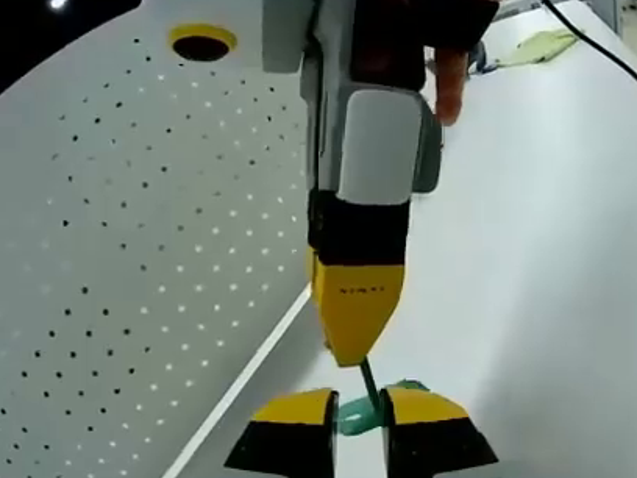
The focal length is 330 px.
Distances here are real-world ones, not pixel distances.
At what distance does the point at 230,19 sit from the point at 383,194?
0.254ft

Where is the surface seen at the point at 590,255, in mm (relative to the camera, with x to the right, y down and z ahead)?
(193, 13, 177)

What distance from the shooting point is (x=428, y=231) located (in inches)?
12.84

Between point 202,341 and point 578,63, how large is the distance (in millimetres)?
737

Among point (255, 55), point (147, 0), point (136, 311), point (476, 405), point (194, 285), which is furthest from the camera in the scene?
point (194, 285)

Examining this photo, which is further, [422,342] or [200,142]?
[200,142]

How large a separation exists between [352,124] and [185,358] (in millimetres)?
280

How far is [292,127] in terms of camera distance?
36.5 centimetres

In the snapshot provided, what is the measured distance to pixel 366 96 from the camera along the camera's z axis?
75 millimetres

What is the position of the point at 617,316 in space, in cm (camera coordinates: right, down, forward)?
(17.8, 4.9, 13.3)

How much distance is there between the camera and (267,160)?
34.4 centimetres

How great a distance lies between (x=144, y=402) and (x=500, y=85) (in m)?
0.744

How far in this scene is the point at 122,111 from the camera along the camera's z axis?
0.812ft

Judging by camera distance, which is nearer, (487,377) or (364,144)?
(364,144)

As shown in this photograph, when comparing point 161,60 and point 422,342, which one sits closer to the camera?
point 422,342

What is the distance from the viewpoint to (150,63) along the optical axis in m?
0.260

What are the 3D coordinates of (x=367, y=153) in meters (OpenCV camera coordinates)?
(0.012, -0.021, 0.081)

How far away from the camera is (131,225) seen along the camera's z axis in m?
0.256

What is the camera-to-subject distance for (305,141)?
14.76 inches

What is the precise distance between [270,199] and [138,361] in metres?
0.211

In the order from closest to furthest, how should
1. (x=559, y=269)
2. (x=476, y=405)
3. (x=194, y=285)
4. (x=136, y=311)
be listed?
(x=476, y=405) → (x=559, y=269) → (x=136, y=311) → (x=194, y=285)

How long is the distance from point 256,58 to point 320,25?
0.142 feet

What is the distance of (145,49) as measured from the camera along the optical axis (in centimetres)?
25.5
